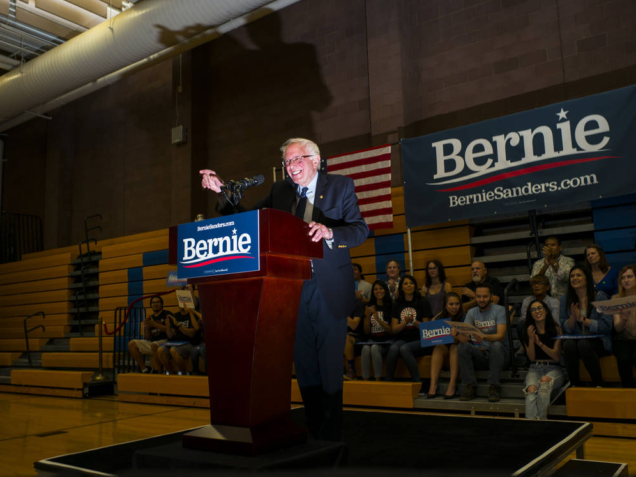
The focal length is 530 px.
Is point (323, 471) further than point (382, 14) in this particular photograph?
No

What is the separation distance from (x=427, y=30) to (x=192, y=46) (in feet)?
10.9

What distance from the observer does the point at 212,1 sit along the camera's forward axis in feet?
20.5

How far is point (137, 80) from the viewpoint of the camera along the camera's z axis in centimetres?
1043

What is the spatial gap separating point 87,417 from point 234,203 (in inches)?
163

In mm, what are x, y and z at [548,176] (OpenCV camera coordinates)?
(2232, -601, 5182)

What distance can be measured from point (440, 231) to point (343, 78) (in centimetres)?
291

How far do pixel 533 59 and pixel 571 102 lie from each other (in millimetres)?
1440

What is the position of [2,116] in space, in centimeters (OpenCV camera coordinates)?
(-547, -211, 917)

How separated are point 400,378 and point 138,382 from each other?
3.24 metres

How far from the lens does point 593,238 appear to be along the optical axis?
218 inches

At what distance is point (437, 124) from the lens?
6914mm

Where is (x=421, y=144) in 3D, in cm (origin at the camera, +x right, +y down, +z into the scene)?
(117, -106, 600)

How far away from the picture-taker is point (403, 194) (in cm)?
624

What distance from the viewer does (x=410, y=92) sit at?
23.4 ft

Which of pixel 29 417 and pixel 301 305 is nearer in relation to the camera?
pixel 301 305

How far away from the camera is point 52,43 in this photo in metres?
8.86

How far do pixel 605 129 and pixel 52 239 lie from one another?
10.6 m

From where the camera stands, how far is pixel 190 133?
9.19m

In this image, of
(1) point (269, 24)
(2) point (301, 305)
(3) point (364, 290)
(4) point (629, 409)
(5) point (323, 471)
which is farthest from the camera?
(1) point (269, 24)

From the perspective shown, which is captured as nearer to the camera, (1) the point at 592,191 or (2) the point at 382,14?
(1) the point at 592,191

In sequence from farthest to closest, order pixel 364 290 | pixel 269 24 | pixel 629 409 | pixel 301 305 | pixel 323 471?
pixel 269 24
pixel 364 290
pixel 629 409
pixel 301 305
pixel 323 471

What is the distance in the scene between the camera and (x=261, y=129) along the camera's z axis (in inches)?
340
